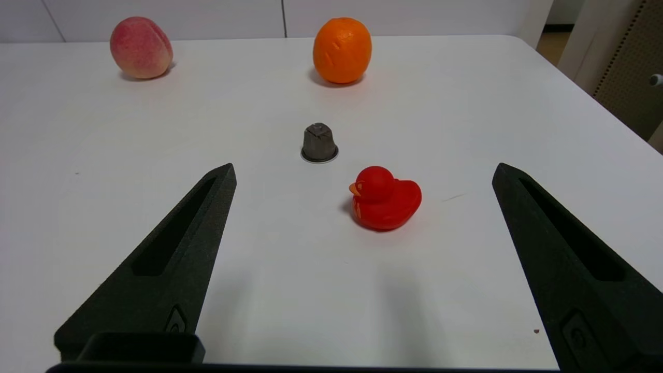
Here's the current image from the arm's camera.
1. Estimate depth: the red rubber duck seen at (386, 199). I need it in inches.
9.6 in
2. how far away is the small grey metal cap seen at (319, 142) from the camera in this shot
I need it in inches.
12.0 in
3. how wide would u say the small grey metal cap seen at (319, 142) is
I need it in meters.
0.032 m
